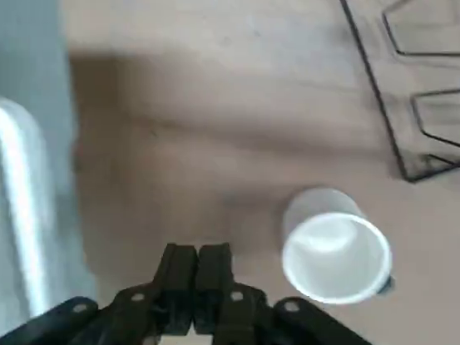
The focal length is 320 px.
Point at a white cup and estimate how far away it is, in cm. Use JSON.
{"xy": [337, 255], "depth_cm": 36.8}
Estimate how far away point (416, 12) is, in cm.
31.1
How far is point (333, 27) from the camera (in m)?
0.325
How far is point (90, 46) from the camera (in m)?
0.363
